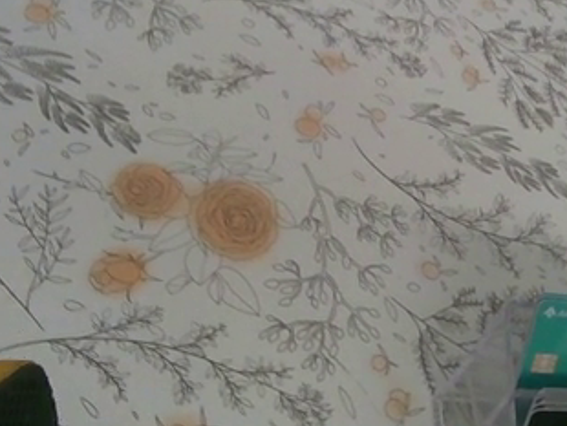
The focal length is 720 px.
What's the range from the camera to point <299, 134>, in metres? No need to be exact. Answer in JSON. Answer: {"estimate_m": 0.37}
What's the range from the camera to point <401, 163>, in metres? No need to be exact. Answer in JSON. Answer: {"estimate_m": 0.38}
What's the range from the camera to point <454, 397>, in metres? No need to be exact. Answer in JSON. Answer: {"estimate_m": 0.32}
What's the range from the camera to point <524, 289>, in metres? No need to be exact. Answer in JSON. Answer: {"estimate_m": 0.36}
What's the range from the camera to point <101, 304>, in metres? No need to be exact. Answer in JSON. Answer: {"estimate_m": 0.30}
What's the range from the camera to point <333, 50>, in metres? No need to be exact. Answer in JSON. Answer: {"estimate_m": 0.40}
